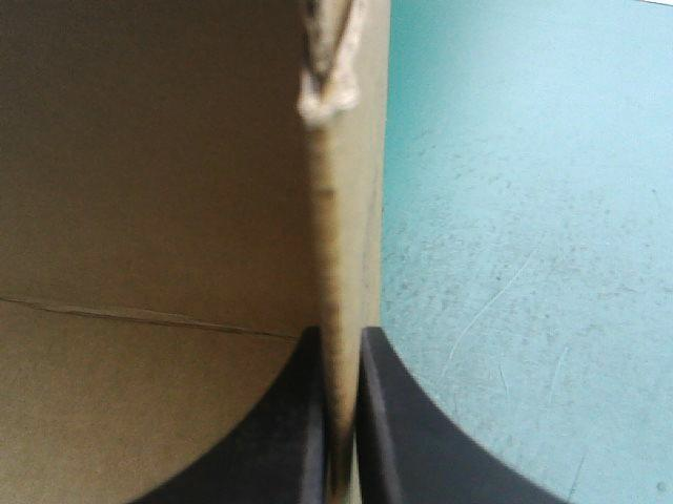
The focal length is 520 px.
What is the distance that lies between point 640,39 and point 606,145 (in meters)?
0.128

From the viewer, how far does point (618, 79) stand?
380mm

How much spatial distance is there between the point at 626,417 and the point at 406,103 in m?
0.240

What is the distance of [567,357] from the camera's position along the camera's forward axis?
259mm

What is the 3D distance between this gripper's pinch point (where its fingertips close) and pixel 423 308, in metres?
0.165

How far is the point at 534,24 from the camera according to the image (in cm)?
42.7

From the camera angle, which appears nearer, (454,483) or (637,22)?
(454,483)

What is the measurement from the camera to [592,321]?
0.270 metres

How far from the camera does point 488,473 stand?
0.066 metres

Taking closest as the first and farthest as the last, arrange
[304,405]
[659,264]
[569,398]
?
[304,405]
[569,398]
[659,264]

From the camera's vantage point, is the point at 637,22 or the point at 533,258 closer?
the point at 533,258

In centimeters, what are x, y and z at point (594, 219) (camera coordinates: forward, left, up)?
(30.8, -15.2, 0.5)

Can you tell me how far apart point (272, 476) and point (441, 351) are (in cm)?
21.2

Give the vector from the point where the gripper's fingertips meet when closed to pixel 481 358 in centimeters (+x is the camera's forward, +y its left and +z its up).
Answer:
(13.9, -7.2, -3.4)

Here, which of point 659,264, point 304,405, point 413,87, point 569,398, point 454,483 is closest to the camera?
point 454,483

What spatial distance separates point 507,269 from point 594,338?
0.055 meters

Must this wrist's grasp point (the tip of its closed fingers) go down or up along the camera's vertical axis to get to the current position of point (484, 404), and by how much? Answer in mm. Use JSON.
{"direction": "down", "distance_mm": 52}

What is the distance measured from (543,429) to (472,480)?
0.663 feet

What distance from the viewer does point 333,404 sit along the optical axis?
0.093m

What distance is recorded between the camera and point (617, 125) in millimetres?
353

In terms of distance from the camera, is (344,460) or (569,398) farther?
(569,398)

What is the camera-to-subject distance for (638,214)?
30.8cm

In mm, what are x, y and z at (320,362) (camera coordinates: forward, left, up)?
(99, 3, -26)

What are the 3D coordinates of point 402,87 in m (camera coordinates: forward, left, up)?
(0.390, -0.050, 0.105)

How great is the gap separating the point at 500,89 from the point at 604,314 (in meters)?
0.184

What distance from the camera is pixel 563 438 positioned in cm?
23.7

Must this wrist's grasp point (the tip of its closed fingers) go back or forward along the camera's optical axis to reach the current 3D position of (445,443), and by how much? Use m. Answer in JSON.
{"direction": "back", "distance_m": 0.049}
